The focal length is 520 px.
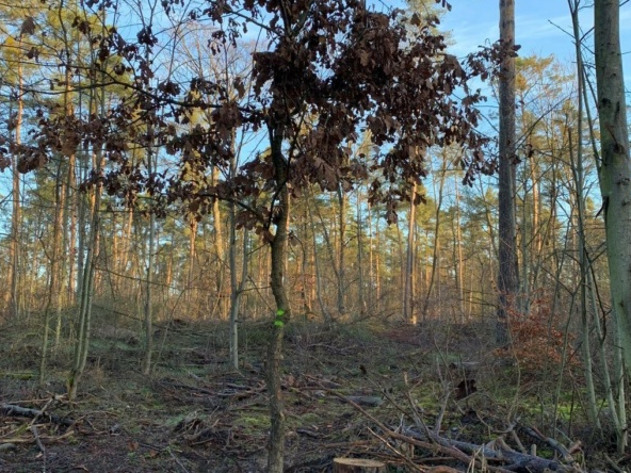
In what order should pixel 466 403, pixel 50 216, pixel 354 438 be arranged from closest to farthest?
pixel 354 438 < pixel 466 403 < pixel 50 216

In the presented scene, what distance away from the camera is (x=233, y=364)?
9061 mm

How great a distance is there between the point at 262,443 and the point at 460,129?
3.62 m

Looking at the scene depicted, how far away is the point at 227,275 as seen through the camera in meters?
15.8

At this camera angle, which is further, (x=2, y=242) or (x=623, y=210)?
(x=2, y=242)

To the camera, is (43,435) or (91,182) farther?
(43,435)

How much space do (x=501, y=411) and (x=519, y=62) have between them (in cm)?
1122

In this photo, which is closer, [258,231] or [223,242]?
[258,231]

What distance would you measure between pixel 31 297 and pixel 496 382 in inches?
424

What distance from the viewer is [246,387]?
7676 mm

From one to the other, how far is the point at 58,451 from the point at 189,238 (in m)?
18.3

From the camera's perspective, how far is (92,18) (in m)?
5.79

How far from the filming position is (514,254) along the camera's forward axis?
8474 mm

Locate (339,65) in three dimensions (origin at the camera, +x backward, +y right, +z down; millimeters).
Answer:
(-2830, 130, -935)

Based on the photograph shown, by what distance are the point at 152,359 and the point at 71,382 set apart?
3.45 metres

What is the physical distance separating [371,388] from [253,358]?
10.7 feet

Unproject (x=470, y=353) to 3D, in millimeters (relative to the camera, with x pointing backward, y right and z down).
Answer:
(-9386, 2789, 2102)

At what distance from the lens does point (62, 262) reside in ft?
30.5

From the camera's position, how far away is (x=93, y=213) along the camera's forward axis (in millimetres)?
6385

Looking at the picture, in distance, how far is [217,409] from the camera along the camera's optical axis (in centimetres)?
652

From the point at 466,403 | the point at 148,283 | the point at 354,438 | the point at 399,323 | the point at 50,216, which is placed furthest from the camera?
the point at 399,323

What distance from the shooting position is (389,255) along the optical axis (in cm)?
3711

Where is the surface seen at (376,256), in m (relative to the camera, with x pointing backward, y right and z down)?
(-34.27, 4.03, 1.30)
